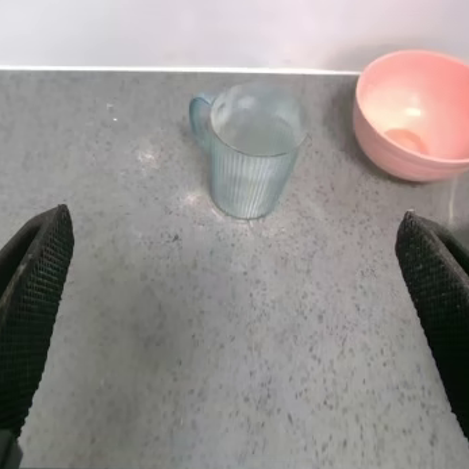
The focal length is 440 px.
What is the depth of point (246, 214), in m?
0.423
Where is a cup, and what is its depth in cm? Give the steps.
Location: (248, 120)
Edges: (240, 86), (269, 211)
Size in the image = √((269 − 240)² + (211 − 86)²) = 128 px
Real size ≈ 11.6 cm
Depth = focal length × real size ÷ size in the image = 440 × 11.6 ÷ 128 = 39.9 cm
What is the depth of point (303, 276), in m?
0.409
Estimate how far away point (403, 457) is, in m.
0.335
